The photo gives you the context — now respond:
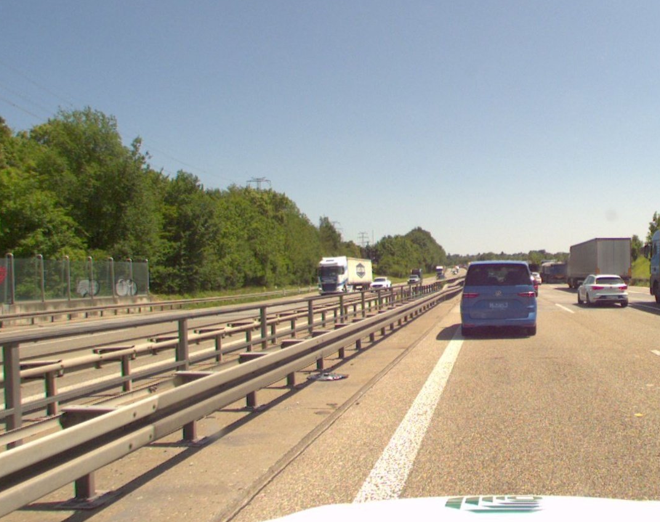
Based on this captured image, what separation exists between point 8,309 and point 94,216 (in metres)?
14.2

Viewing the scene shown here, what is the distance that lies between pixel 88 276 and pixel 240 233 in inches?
1301

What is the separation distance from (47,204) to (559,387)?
1547 inches

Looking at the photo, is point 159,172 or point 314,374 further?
point 159,172

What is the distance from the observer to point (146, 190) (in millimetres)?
49624

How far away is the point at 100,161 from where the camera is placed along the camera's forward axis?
1868 inches

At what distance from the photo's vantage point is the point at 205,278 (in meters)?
60.3

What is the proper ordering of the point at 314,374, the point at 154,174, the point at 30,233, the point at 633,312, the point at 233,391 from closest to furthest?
the point at 233,391
the point at 314,374
the point at 633,312
the point at 30,233
the point at 154,174

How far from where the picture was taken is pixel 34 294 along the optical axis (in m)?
37.4

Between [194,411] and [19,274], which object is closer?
[194,411]

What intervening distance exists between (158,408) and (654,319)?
658 inches

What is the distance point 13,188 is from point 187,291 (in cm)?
2008

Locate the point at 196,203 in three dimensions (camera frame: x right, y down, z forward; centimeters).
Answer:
(-1115, -507, 5912)

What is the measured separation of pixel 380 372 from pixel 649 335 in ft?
25.1

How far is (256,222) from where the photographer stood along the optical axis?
84779 mm

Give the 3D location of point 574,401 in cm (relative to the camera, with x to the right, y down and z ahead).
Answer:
(285, 163, 649)

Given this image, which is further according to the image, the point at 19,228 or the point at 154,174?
the point at 154,174

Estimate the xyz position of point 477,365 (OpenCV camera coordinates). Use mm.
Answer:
(2467, 1724, 9612)

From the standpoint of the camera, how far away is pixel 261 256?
270 feet

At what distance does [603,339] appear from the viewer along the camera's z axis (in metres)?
12.4

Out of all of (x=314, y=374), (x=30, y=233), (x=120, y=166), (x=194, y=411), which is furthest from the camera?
(x=120, y=166)

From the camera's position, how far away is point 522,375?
8.56 meters

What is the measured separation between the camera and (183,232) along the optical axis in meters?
61.0
